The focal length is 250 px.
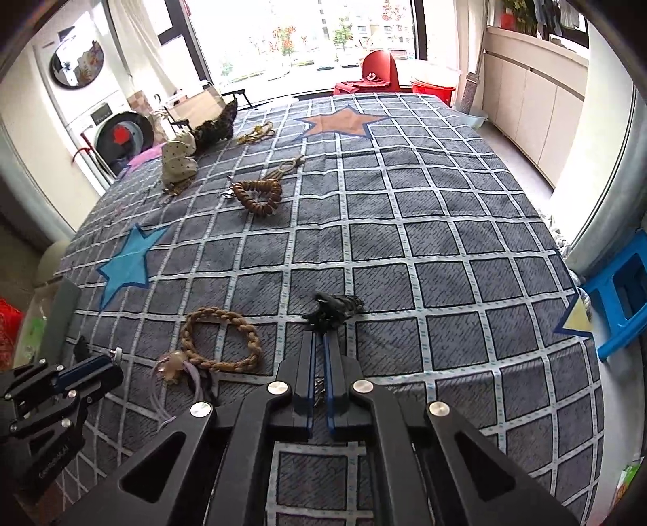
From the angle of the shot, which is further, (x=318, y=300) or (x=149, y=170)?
(x=149, y=170)

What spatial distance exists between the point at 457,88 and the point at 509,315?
6.267ft

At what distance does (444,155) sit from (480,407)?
253 millimetres

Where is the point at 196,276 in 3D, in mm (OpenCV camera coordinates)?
(-100, 0, 191)

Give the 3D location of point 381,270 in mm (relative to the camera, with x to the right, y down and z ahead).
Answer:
(44, -4, 163)

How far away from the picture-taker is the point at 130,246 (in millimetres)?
243

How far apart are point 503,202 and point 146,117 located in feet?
6.782

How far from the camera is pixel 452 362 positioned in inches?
4.76

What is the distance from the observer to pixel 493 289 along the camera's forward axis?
139 mm

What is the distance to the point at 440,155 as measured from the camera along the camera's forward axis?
0.231 meters

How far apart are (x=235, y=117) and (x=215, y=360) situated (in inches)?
14.79

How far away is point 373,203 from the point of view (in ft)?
0.664

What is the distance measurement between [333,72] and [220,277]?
2222mm

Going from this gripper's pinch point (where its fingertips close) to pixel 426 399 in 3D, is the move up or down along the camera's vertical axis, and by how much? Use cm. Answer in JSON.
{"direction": "down", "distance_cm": 3.0}

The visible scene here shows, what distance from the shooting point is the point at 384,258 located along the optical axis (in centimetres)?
16.8

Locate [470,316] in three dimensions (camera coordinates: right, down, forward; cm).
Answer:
(9.7, 2.5, 13.3)

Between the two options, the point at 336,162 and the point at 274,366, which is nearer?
the point at 274,366

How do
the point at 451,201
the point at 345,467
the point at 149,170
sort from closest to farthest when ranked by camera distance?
the point at 345,467, the point at 451,201, the point at 149,170

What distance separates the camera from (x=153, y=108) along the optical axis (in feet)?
4.313

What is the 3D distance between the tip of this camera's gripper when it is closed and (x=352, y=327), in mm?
26

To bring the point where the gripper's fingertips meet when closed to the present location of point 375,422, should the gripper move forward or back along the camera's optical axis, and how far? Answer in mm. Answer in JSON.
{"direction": "back", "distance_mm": 71}

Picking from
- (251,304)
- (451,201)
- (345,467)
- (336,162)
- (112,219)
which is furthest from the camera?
(112,219)

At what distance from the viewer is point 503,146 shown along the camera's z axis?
1148mm

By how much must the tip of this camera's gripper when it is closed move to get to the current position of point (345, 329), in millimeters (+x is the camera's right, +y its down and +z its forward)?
(16, -5, 16)

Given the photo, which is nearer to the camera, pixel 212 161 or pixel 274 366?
pixel 274 366

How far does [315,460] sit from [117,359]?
16.4 centimetres

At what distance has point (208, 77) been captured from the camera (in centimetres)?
143.1
